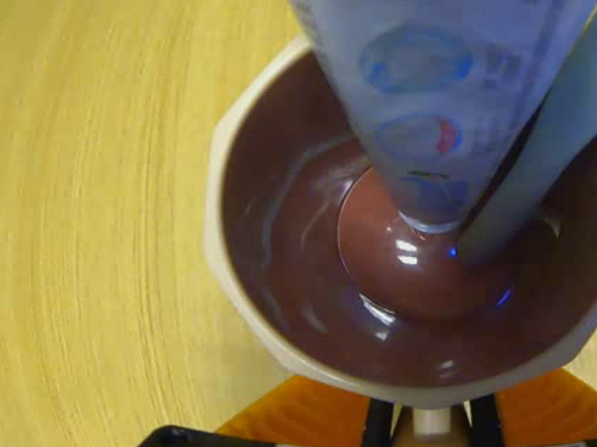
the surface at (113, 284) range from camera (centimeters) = 36.1
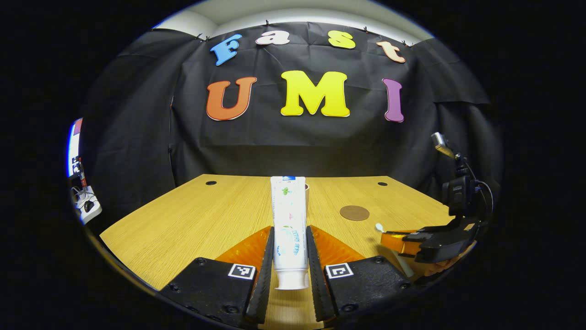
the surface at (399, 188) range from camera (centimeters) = 51.4
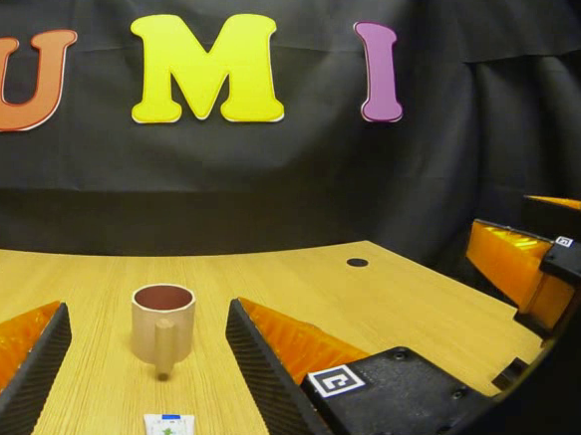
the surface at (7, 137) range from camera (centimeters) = 45.1
